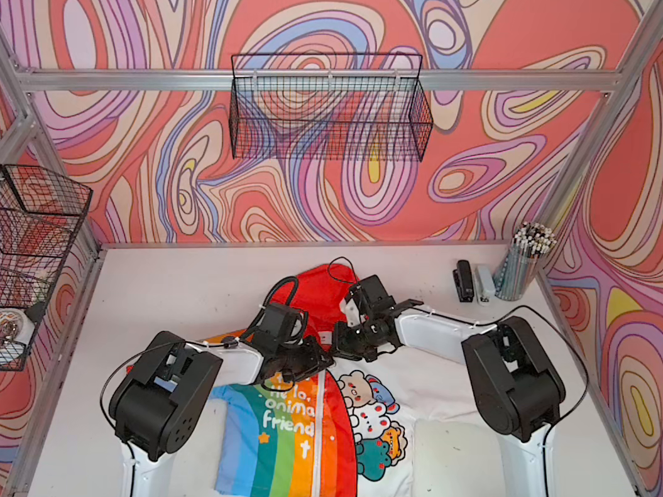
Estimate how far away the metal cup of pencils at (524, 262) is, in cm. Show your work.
Edges: (509, 301), (539, 223)
Actual size ≈ 19.8 cm
Size in pixels = √((539 − 509)² + (301 − 223)²) = 84 px
Focal length ≈ 460 px
Distance = focal length × actual size ÷ size in pixels = 460 × 19.8 ÷ 84 = 108.4 cm
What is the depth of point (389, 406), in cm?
90.5
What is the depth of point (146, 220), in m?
1.20
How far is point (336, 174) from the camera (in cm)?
111.7
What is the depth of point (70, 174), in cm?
108.6
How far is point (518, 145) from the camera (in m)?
1.04
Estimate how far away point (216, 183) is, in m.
1.12
